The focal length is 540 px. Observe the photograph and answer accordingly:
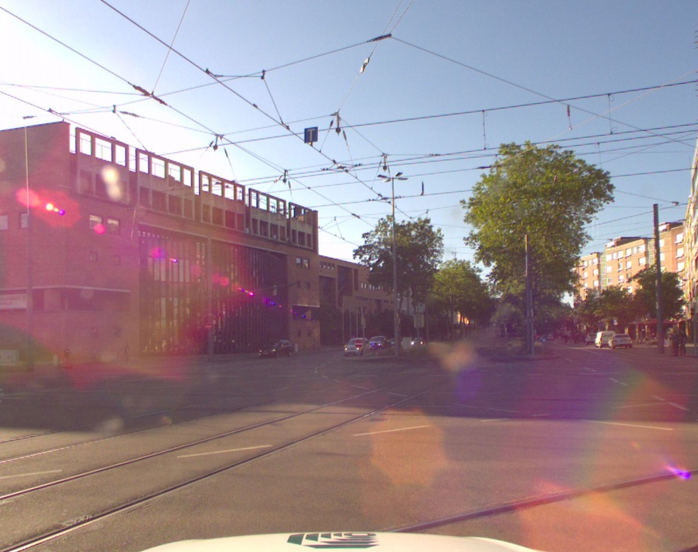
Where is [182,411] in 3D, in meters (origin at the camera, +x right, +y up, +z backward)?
(-3.94, -3.16, -12.32)

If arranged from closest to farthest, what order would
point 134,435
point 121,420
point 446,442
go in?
1. point 446,442
2. point 134,435
3. point 121,420

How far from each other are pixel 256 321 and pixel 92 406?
46.8 m

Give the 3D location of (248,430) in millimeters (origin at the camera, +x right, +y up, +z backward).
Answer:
(-1864, -2778, -9543)

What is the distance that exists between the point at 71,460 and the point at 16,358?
44077 millimetres

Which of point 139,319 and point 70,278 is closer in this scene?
point 70,278

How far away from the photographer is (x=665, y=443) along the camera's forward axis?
7.56m

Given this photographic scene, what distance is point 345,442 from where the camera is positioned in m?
8.11

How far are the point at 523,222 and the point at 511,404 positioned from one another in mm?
33802

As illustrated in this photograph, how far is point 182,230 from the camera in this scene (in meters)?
56.2

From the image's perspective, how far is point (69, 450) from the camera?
8.05 metres

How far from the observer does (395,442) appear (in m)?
7.99

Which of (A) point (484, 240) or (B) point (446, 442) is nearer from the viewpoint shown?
(B) point (446, 442)

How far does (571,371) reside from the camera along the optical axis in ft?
73.9

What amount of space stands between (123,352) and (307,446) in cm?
4531

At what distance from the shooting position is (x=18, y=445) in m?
8.39

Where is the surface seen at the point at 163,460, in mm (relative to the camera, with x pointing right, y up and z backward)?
(-2569, -2505, -7125)

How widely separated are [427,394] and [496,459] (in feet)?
27.0

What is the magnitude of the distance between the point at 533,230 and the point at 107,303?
3808cm

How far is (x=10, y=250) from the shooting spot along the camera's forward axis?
45.3 metres

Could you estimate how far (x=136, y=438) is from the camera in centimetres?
892

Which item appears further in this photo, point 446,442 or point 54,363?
point 54,363

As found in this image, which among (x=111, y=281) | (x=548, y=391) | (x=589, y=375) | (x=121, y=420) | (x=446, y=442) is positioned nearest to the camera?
(x=446, y=442)
